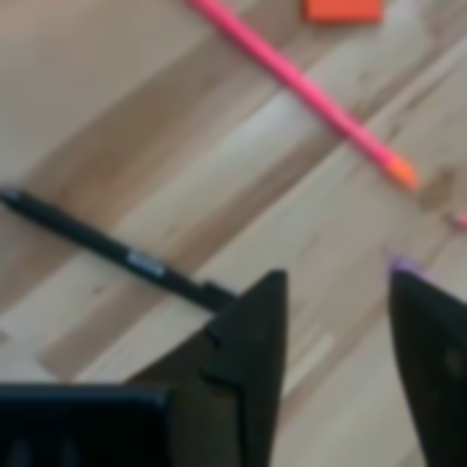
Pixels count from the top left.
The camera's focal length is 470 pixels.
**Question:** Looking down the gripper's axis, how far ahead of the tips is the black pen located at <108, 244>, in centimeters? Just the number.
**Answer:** 10.2

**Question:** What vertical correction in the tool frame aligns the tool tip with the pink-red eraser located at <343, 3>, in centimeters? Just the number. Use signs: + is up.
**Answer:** +7.7

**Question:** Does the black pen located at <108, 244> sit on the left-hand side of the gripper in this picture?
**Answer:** yes

